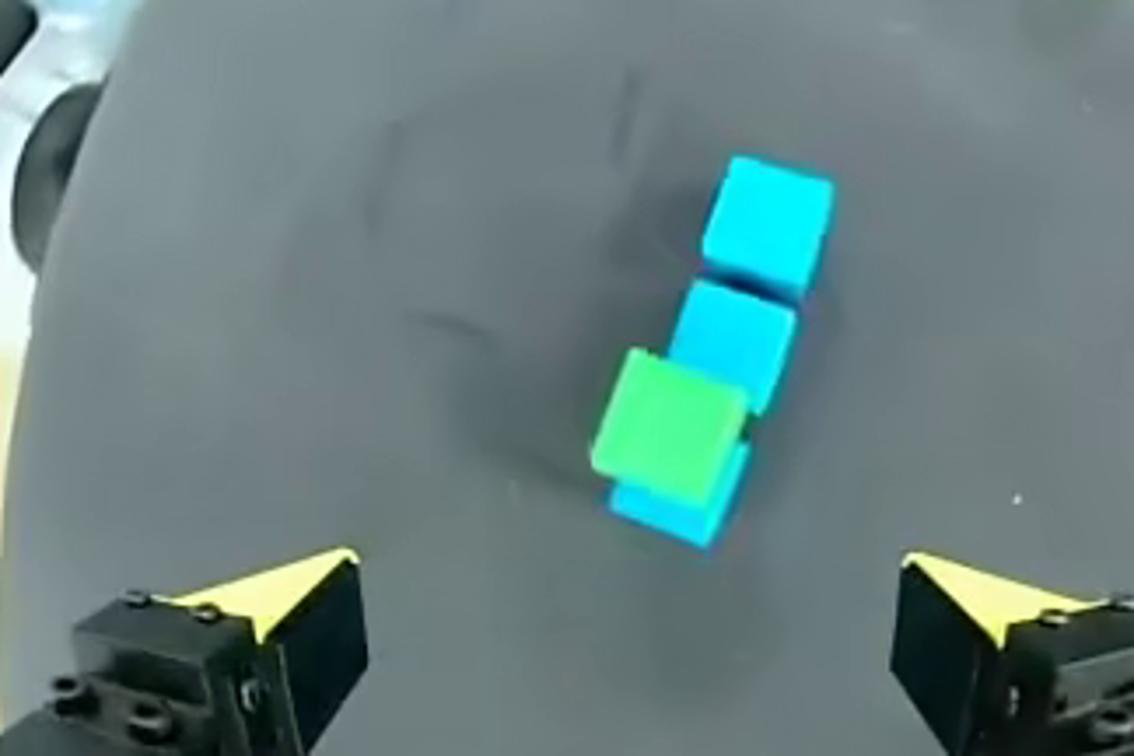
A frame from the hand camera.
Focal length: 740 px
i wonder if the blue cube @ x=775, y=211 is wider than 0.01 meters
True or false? true
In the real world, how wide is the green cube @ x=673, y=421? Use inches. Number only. 1.2
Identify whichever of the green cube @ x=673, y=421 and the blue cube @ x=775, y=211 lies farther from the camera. blue cube
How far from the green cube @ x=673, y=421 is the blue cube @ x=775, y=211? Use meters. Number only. 0.068
